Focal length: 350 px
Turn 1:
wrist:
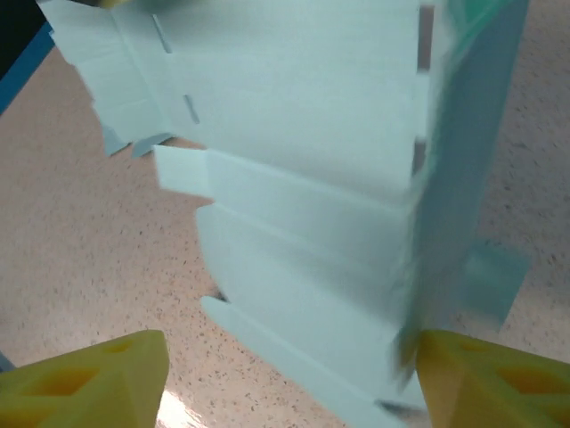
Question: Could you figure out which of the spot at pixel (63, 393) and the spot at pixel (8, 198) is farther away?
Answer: spot at pixel (8, 198)

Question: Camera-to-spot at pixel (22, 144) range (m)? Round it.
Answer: 0.52

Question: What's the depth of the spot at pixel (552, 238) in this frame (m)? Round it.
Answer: 0.28

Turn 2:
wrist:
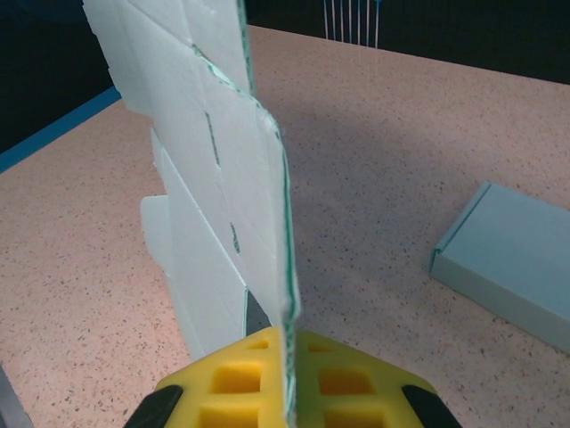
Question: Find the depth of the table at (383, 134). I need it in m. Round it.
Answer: 0.47

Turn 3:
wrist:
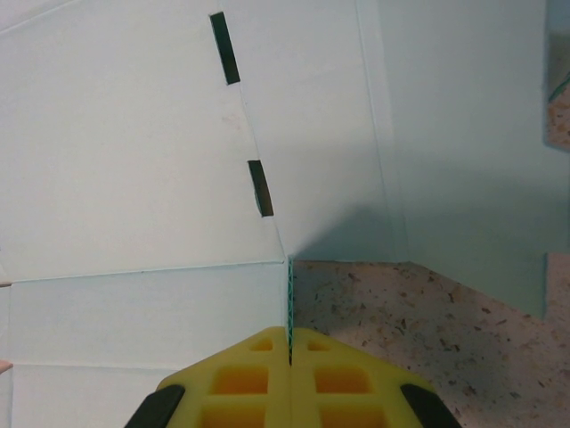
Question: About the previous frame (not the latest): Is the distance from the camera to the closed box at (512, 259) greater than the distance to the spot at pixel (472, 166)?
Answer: No.

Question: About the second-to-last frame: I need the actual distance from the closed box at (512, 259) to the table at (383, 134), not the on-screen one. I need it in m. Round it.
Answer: 0.25

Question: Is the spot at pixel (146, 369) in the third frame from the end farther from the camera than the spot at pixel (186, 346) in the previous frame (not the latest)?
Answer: No.

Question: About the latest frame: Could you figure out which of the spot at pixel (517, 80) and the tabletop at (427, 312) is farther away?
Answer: tabletop at (427, 312)

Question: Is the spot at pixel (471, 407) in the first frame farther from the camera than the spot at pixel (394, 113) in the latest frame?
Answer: No.

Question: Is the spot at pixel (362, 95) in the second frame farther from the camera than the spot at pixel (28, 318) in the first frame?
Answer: Yes.

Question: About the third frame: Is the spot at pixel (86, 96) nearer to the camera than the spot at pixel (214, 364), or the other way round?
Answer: spot at pixel (214, 364)

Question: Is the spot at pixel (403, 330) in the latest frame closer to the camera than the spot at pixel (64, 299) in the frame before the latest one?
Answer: Yes.

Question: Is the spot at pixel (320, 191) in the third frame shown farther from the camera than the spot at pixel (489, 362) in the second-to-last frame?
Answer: No.

